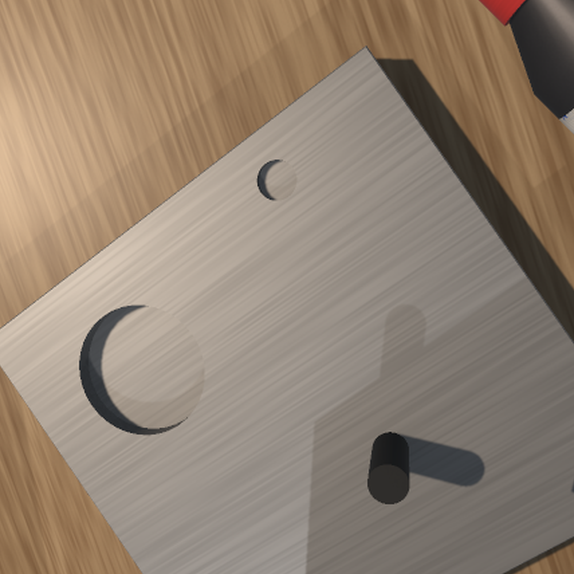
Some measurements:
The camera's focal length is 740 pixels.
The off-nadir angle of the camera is 11°.
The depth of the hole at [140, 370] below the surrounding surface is 0.8 centimeters.
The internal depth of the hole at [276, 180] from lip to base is 0.3 centimeters.
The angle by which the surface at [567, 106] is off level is 69°.
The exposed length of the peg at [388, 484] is 3.3 centimeters.
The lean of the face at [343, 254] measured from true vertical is 90°.
